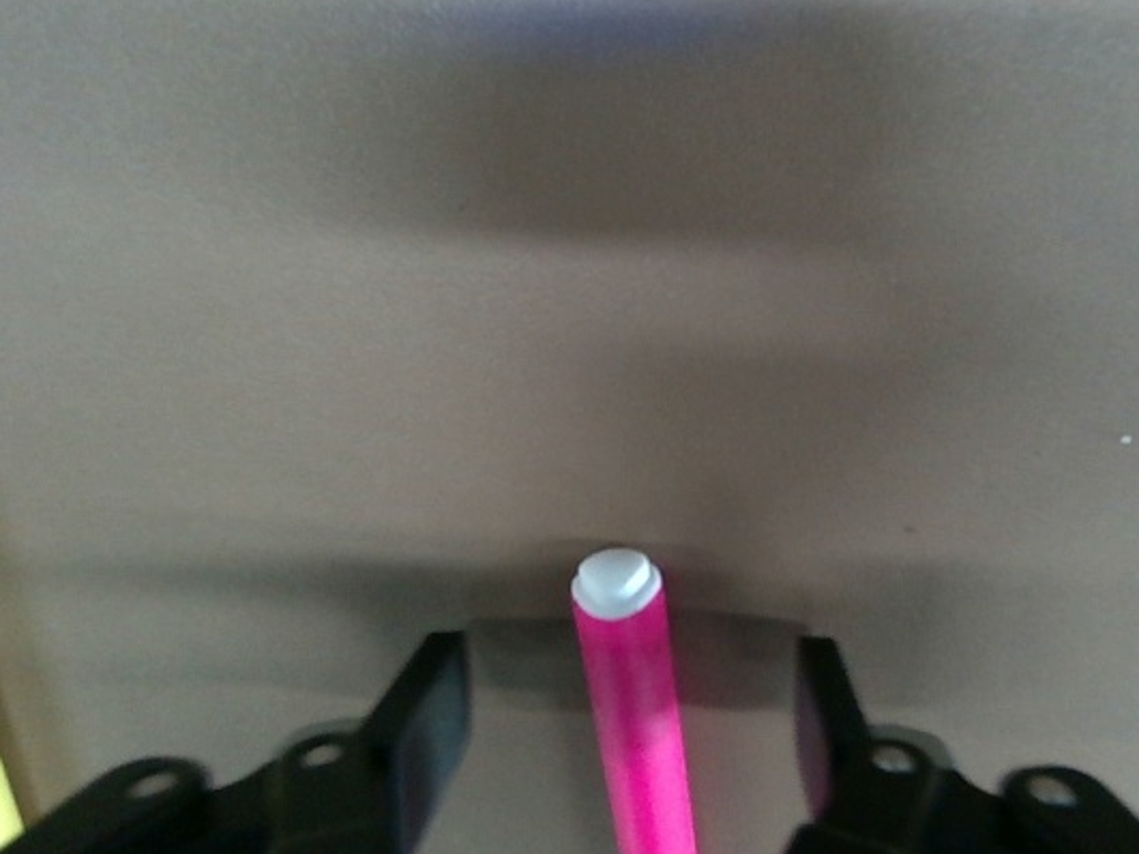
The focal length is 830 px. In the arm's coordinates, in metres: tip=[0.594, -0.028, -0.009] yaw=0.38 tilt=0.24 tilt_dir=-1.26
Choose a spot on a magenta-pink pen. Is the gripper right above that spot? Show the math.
Magenta-pink pen: at (638, 715)
Where the gripper would land: (637, 674)
Gap right in the image ≈ 0.001 m
Gap up in the image ≈ 0.006 m (measured parallel to the ground, though from here the point appears below the landing spot)
Image right, in the arm's axes = (cos(yaw), sin(yaw)) = (cos(0.38), sin(0.38)) = (0.929, 0.371)
Image up, in the arm's axes = (-sin(yaw), cos(yaw)) = (-0.371, 0.929)
Move = gap right · image right + gap up · image up = 0.001 · (0.929, 0.371) + 0.006 · (-0.371, 0.929) = (-0.001, 0.006) m
New position = tip + move = (0.594, -0.028) + (-0.001, 0.006) = (0.593, -0.022) m
Distance to move = √((-0.001)² + 0.006²) = 0.006 m
Lined up (within 0.02 m)? 0.006 < 0.02, so yes
